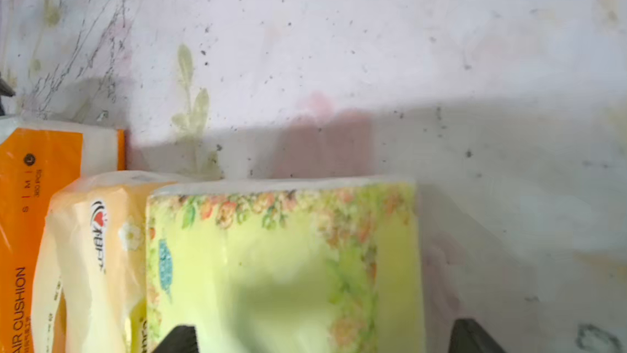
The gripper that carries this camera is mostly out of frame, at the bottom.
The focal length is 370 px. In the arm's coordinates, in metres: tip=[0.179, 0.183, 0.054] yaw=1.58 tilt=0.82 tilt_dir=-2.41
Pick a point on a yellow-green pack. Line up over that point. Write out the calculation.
Yellow-green pack: pixel (283, 267)
Where the gripper would land: (323, 342)
Gap right in the picture ≈ -0.007 m
Gap up in the picture ≈ 0.018 m
Picture right, in the arm's axes = (cos(yaw), sin(yaw)) = (cos(1.58), sin(1.58)) = (-0.009, 1.000)
Picture up, in the arm's axes = (-sin(yaw), cos(yaw)) = (-1.000, -0.009)
Move = gap right × picture right + gap up × picture up = -0.007 × (-0.009, 1.000) + 0.018 × (-1.000, -0.009) = (-0.018, -0.007) m
Target = tip + move = (0.179, 0.183) + (-0.018, -0.007) = (0.161, 0.176) m
Length of the move = √((-0.018)² + (-0.007)²) = 0.019 m
Already lined up (within 0.02 m)? 0.019 < 0.02, so yes
